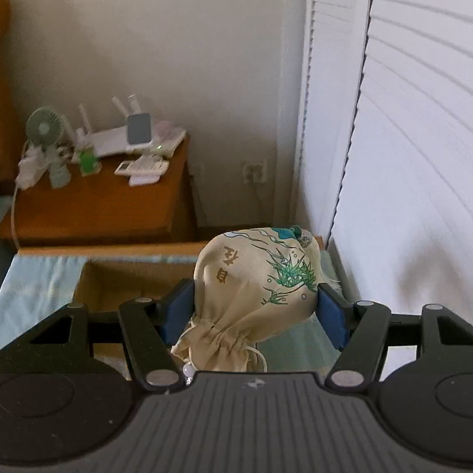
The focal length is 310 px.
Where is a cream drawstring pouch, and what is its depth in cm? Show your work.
Position in the image: (254, 284)
Endpoints: (194, 283), (310, 315)
Size in pixels = √((310 − 194)² + (315 − 283)²) = 120 px
Actual size ≈ 5.1 cm
Distance = focal length × actual size ÷ size in pixels = 310 × 5.1 ÷ 120 = 13.2 cm
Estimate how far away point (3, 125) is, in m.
0.642
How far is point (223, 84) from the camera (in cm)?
84.4
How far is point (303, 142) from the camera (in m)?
0.894
